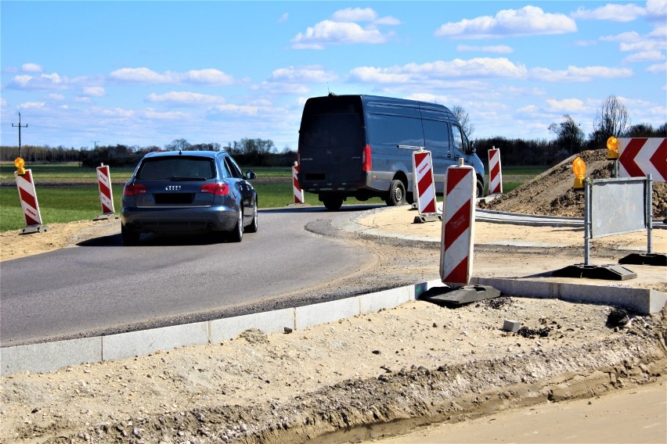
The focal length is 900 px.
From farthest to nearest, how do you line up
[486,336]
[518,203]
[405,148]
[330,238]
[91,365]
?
[405,148] → [518,203] → [330,238] → [486,336] → [91,365]

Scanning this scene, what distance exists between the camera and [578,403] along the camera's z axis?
639 cm

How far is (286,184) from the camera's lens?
50688mm

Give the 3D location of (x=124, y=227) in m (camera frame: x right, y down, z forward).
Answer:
(-3.64, 0.10, 15.57)

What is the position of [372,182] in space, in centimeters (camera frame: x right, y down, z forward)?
(102, -104, 2359)

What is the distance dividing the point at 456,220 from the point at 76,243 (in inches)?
377

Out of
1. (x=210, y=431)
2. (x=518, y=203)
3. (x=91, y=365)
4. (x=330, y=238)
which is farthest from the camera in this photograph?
(x=518, y=203)

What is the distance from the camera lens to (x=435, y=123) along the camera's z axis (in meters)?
26.4

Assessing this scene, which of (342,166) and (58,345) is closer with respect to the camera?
(58,345)

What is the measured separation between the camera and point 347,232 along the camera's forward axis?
1775 centimetres

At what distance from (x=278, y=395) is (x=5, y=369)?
1.75 m

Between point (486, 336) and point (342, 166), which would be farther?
point (342, 166)

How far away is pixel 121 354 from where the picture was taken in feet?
20.4

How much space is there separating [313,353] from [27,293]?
5029 millimetres

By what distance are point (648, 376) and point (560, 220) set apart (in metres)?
10.2

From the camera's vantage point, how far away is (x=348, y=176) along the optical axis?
23.5 m

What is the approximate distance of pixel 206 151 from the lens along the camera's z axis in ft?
53.4

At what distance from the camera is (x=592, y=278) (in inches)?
381

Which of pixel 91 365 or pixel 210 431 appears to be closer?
pixel 210 431

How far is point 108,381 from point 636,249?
9.12 metres

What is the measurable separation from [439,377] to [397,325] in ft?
4.62

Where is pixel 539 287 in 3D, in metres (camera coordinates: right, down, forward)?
(2.01, 0.64, 8.73)

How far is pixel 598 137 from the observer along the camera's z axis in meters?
61.3
